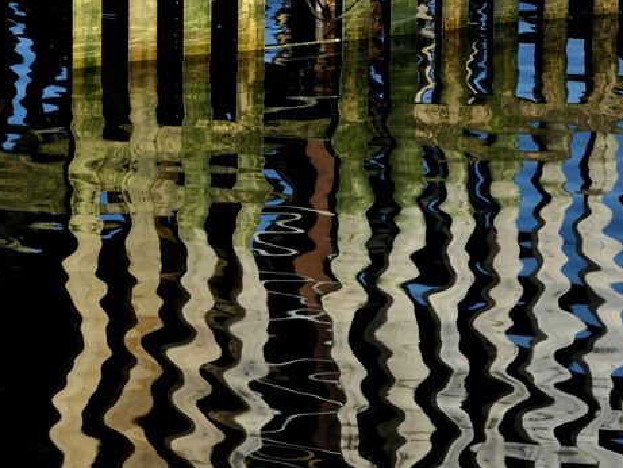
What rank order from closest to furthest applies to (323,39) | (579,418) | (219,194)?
(579,418) < (219,194) < (323,39)

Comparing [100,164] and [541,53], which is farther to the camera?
[541,53]

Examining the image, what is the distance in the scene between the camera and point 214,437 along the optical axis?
446 inches

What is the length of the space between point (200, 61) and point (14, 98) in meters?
1.36

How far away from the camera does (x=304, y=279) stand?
13.6m

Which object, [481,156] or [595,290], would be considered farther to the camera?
[481,156]

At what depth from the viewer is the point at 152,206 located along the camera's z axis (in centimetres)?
1490

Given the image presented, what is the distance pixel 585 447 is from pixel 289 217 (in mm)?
3852

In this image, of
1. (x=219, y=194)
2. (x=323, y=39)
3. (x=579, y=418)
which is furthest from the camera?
(x=323, y=39)

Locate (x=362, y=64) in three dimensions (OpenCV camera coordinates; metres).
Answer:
(0.38, -1.26, 18.37)

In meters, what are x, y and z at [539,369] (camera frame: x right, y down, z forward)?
(1.13, 0.67, 12.32)

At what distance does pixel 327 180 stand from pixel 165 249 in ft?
6.31

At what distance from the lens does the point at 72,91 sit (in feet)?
56.2

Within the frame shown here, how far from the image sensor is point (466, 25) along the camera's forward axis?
19.1 meters

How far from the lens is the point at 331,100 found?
17580mm

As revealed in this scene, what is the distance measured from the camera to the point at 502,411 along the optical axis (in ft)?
38.6

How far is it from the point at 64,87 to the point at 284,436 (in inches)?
270

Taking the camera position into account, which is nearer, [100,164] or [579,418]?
[579,418]

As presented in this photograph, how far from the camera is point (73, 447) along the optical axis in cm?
1118

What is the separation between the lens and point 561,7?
19.3 m

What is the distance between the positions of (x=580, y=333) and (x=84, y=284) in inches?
106

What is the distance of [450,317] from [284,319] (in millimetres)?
879

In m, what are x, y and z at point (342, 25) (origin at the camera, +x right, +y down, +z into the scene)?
(0.23, -1.53, 18.20)
